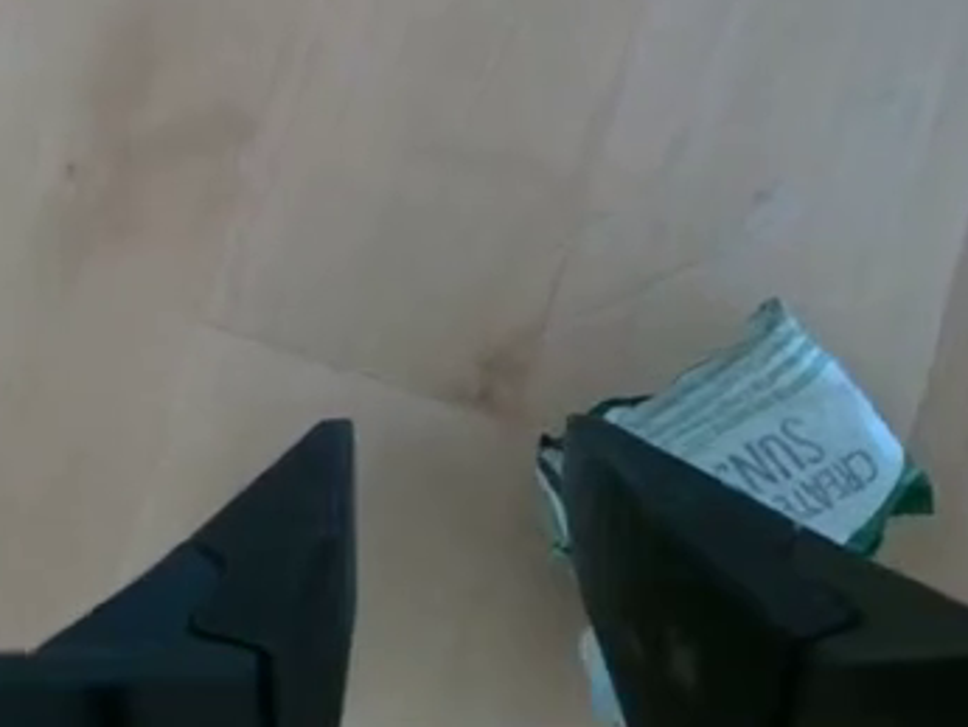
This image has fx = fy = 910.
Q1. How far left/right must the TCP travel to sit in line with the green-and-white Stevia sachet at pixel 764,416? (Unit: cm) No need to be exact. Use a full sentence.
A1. The off-center distance of the green-and-white Stevia sachet at pixel 764,416 from the gripper centerline is 3 centimetres right.

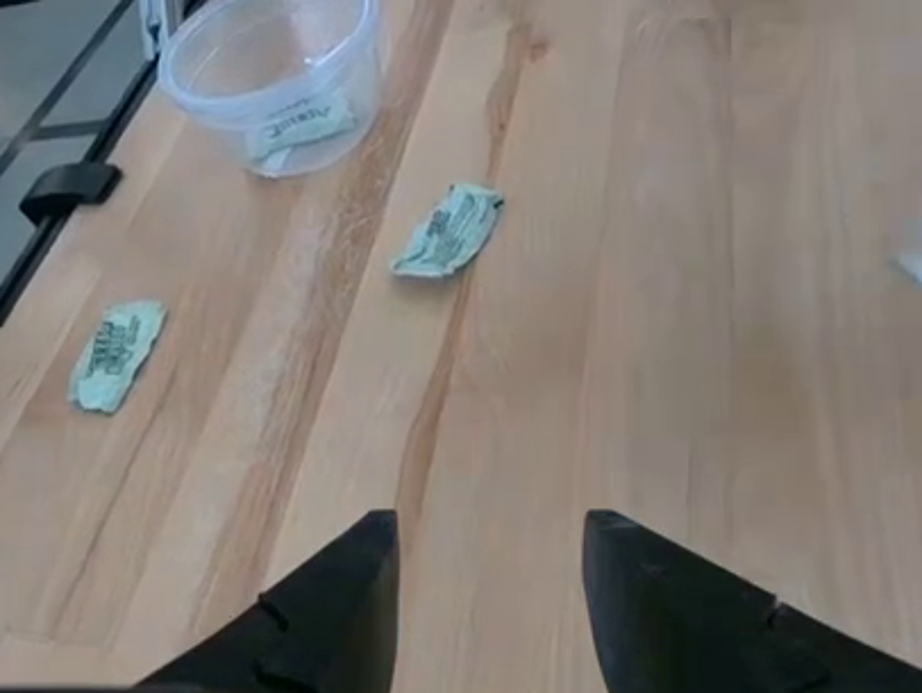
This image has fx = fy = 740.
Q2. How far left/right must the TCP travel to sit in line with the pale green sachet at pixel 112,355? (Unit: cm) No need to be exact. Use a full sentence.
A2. The off-center distance of the pale green sachet at pixel 112,355 from the gripper centerline is 14 centimetres left.

